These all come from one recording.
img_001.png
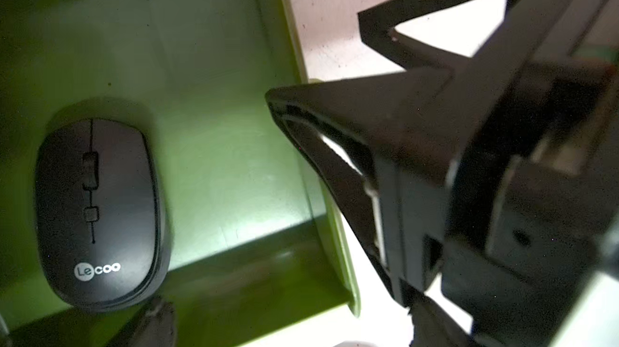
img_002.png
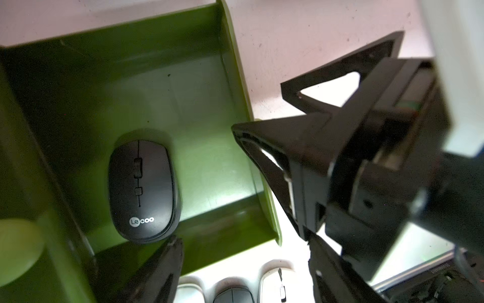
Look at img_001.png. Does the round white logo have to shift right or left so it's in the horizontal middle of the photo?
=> right
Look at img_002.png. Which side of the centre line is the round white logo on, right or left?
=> left
